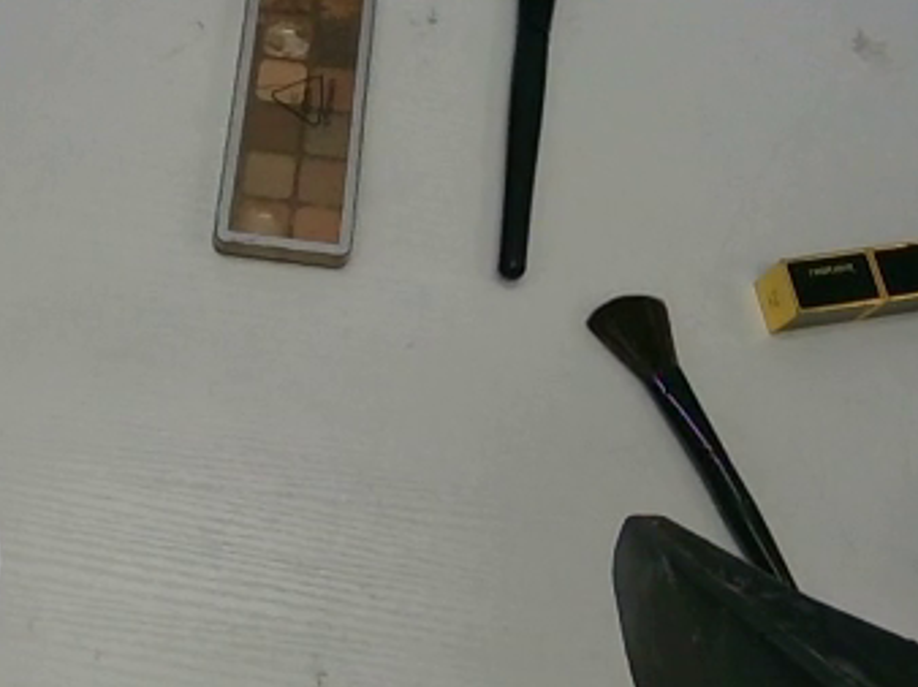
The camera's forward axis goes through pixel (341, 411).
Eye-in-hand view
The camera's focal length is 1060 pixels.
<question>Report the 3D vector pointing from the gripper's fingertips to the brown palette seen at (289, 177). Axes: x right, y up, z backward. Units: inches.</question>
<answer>(-0.5, 4.2, -10.0)</answer>
